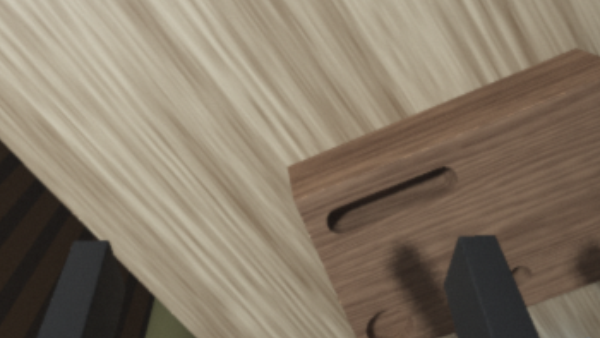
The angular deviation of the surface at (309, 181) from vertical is 0°.
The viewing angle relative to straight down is 23°.
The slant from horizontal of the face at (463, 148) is 0°.
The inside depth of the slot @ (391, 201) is 2.8 cm.
